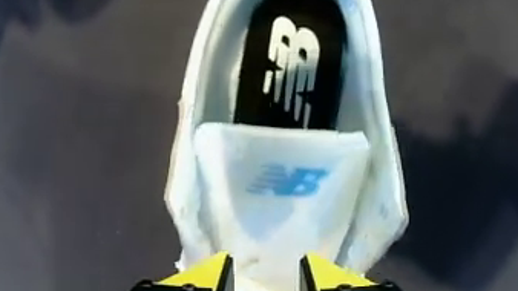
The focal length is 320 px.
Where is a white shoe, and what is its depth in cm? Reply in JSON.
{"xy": [255, 181], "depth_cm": 11.4}
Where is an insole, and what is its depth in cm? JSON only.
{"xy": [288, 88], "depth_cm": 17.4}
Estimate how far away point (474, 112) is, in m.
0.213
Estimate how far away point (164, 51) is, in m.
0.222
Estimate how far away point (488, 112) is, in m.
0.212
